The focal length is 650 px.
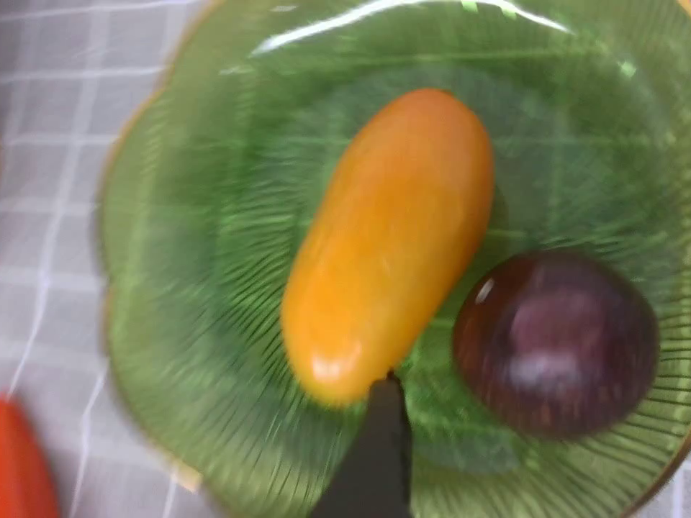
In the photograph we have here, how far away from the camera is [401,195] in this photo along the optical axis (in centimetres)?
21.7

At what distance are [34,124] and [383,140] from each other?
0.743 feet

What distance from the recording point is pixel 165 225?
11.28 inches

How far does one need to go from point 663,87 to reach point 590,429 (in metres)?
0.11

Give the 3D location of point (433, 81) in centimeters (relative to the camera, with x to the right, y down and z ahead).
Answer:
(3.7, -7.4, 27.4)

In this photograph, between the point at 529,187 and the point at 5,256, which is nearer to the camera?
the point at 529,187

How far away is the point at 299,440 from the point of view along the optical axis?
0.26m

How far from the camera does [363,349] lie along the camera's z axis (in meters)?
0.21

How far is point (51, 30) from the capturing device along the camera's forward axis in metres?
0.37

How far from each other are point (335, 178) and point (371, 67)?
7.1cm

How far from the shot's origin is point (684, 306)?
21.3cm

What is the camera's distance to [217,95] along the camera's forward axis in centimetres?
28.8

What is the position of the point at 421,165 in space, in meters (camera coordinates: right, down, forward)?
(0.025, -0.032, 0.220)

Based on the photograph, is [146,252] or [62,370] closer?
[146,252]

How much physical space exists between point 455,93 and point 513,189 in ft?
0.16

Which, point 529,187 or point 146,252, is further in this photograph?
point 146,252

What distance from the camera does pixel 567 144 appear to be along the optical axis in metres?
0.25

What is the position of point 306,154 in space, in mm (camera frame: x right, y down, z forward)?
(-18, -47, 293)

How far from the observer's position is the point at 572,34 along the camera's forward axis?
234 mm

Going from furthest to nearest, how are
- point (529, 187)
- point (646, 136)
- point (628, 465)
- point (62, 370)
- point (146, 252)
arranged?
point (62, 370), point (146, 252), point (529, 187), point (646, 136), point (628, 465)

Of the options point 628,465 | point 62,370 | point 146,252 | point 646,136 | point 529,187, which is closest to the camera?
point 628,465

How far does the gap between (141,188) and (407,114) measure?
123mm

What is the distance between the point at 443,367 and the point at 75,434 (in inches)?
6.94
